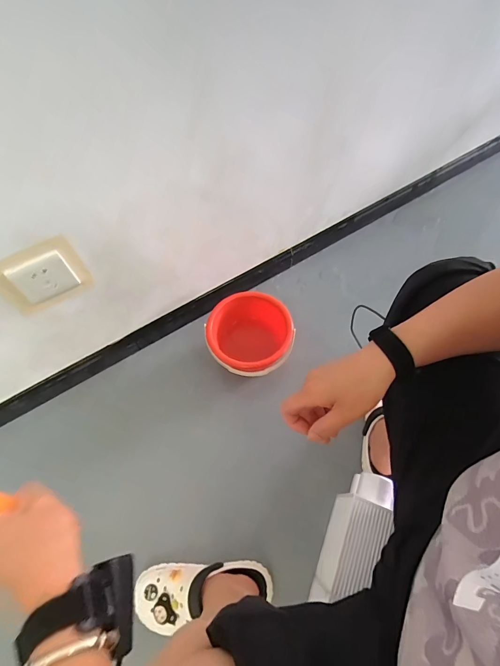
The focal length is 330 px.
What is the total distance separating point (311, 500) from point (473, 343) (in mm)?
541

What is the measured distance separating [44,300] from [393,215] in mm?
975

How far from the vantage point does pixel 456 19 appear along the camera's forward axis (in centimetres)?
46.0

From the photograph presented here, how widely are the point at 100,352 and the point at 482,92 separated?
1.10m

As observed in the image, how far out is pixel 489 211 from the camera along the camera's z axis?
44.83 inches

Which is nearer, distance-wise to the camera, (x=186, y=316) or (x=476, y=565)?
(x=476, y=565)

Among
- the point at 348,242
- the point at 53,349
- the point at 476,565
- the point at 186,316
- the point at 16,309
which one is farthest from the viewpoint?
the point at 348,242

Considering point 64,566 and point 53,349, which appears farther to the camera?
point 53,349

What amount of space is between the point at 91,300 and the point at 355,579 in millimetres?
674

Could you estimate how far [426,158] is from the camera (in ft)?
3.03

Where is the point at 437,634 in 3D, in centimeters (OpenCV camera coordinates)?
(12.9, 20.8, 22.9)

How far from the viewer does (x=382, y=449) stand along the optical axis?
67.2 cm

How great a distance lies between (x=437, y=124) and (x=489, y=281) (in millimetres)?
683

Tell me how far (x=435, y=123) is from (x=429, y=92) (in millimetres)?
175

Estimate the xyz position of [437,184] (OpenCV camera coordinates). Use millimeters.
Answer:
(588, -466, 1042)

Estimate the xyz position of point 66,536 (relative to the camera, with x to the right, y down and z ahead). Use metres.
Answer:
(-0.151, 0.168, 0.275)

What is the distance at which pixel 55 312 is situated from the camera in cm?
63.9

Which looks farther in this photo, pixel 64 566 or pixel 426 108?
pixel 426 108

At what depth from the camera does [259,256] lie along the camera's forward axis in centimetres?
86.4

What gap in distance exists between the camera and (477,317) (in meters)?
0.33

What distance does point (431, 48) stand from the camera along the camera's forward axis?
0.50 metres

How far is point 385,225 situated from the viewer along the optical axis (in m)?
1.04

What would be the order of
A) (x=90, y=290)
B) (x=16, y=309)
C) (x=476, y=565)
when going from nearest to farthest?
(x=476, y=565) → (x=16, y=309) → (x=90, y=290)
